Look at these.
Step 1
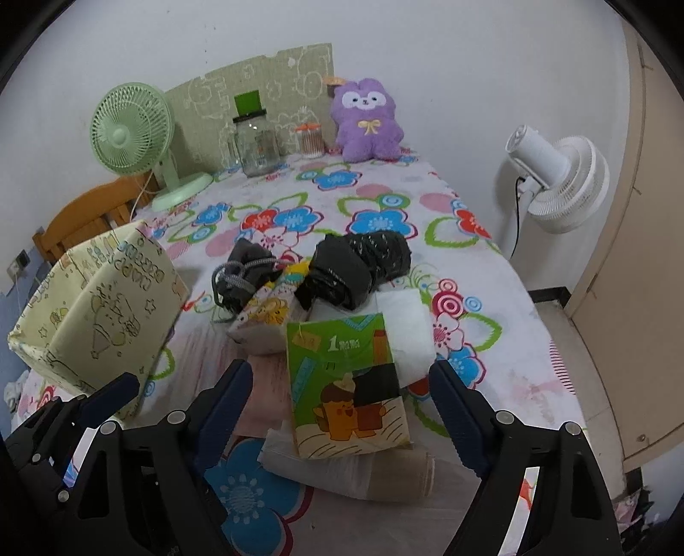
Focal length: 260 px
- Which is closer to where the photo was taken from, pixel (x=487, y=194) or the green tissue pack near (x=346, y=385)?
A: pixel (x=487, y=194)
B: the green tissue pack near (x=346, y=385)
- B
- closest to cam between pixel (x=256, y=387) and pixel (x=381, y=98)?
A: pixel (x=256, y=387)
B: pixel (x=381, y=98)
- A
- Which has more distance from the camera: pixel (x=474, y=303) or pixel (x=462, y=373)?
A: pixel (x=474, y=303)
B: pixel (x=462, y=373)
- A
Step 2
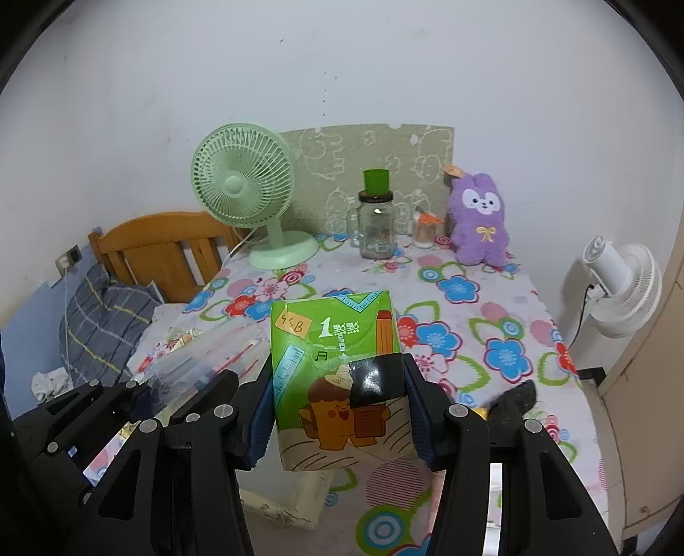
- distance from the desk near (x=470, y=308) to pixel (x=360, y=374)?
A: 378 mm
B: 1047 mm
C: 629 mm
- A
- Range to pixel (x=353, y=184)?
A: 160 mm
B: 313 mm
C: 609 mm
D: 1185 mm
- C
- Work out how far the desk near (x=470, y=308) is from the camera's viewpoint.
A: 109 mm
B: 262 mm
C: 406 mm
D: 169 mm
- C
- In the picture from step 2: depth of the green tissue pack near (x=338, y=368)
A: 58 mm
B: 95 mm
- B
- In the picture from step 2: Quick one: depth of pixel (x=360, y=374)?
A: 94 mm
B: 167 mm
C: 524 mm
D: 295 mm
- A
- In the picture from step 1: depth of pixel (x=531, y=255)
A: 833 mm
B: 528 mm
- A
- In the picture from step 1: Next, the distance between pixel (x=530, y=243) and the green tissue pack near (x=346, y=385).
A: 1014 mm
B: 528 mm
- A
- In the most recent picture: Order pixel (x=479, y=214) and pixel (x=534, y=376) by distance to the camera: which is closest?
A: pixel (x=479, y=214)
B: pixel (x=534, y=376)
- B
